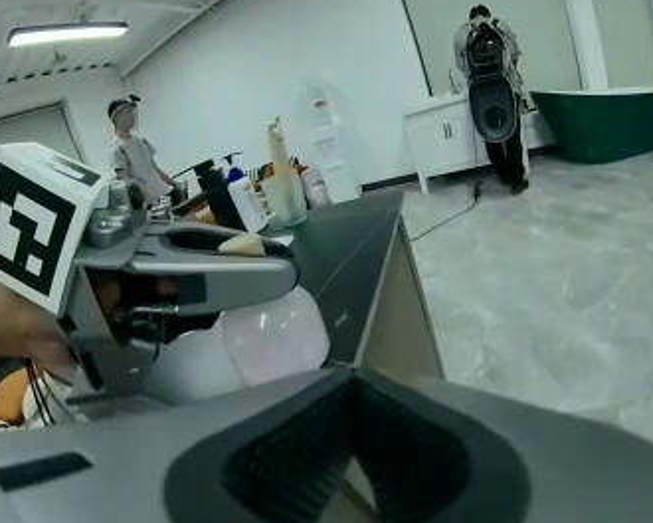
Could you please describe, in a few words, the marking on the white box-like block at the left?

A black-and-white square marker pattern

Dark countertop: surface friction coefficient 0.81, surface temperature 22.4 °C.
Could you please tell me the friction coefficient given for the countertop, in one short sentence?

The countertop's friction coefficient is given as 0.81.

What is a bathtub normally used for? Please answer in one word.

Bathing

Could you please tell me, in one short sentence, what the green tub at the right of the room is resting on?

The green tub is resting on the grey floor.

the bottle seen at (279, 331) further than 16 centimeters from cam

Yes.

How far is the point at (127, 207) from the bottle seen at (279, 331)?

13 centimeters.

